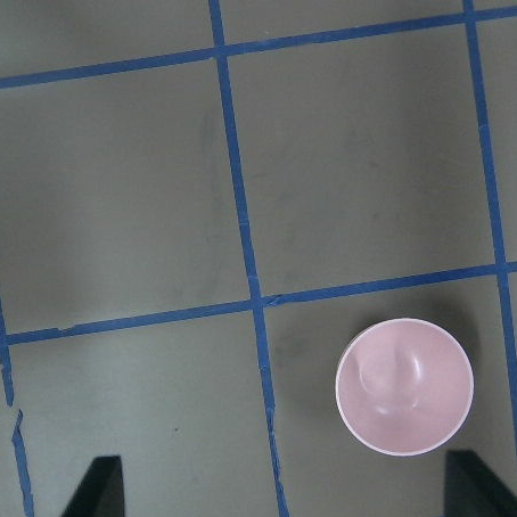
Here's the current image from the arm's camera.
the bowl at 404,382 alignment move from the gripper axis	14.1 cm right / 8.0 cm down
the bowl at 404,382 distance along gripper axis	33.9 cm
